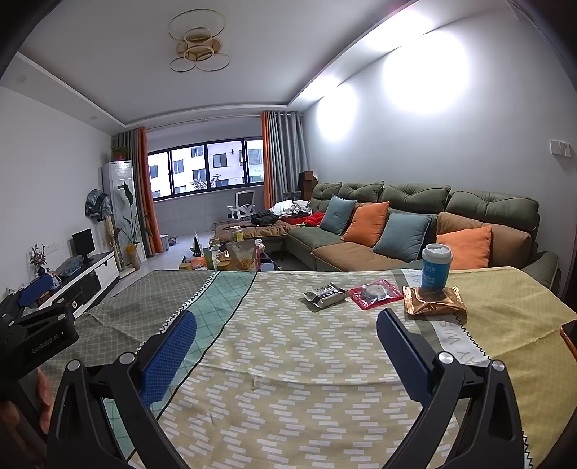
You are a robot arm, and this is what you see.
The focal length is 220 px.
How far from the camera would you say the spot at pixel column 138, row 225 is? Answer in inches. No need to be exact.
Relative to the camera, the spot at pixel column 138, row 225 sits at a depth of 116 inches.

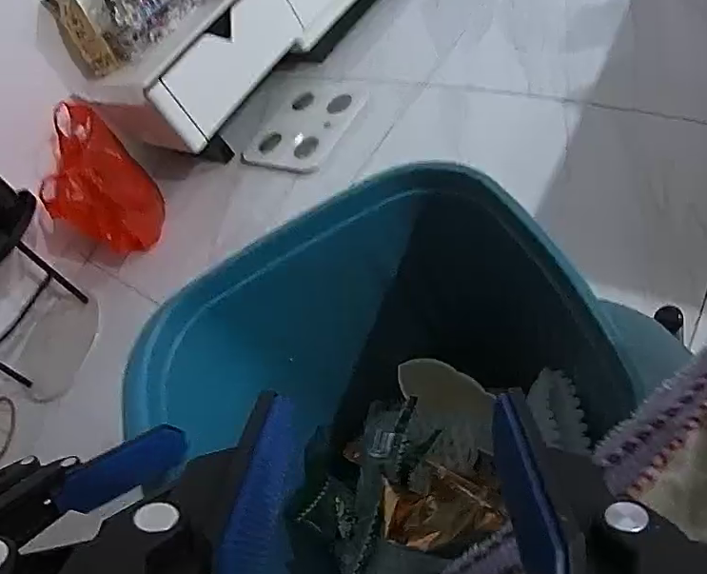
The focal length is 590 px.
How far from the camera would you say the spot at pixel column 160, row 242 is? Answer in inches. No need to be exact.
Relative to the camera, the spot at pixel column 160, row 242 sits at a depth of 58 inches.

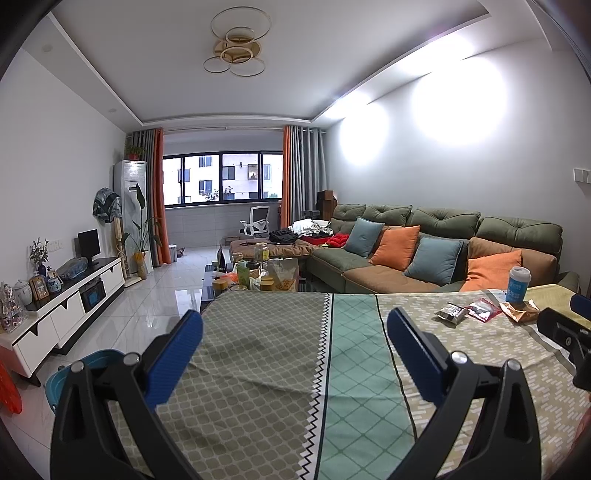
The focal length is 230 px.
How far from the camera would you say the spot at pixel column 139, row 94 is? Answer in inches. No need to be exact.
Relative to the camera, the spot at pixel column 139, row 94 sits at a depth of 68 inches.

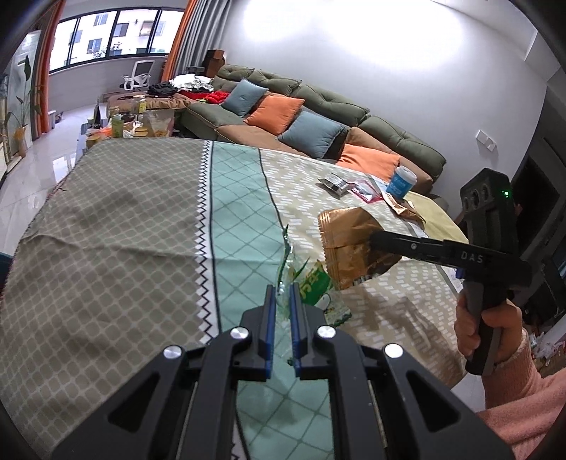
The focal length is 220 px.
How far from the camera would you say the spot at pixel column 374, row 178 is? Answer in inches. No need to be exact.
Relative to the camera, the spot at pixel column 374, row 178 sits at a depth of 20 inches.

